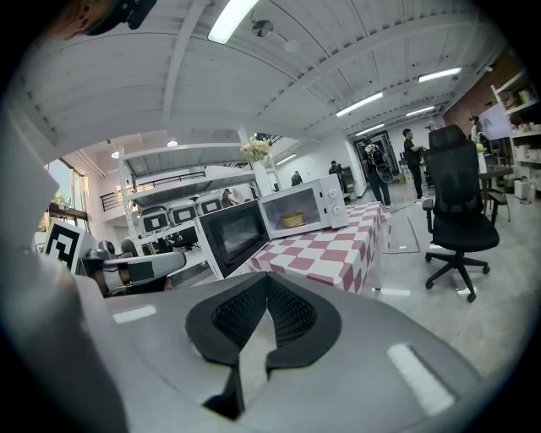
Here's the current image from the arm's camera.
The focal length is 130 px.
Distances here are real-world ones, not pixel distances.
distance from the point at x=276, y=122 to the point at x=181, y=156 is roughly 8.8 ft
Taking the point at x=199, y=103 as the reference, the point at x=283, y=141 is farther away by 9.6 ft.
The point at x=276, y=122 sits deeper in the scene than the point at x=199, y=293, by 9.5 ft.
